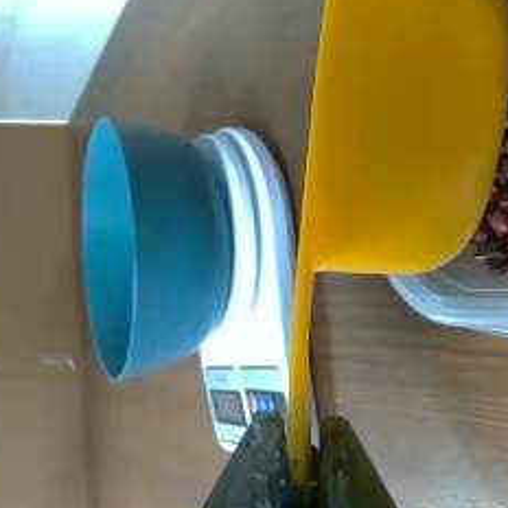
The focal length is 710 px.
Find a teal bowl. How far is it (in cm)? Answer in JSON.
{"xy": [158, 248], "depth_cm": 39.3}
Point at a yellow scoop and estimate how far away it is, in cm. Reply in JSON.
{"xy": [412, 82], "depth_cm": 11.1}
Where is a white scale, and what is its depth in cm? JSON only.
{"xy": [246, 344], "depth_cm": 46.0}
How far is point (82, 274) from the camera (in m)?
1.233
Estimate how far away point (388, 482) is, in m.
0.355
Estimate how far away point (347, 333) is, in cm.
38.9
